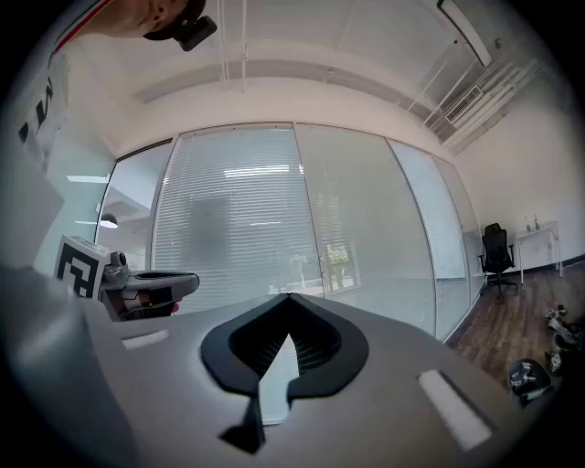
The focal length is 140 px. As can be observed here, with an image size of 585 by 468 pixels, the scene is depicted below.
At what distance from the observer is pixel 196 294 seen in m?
0.347
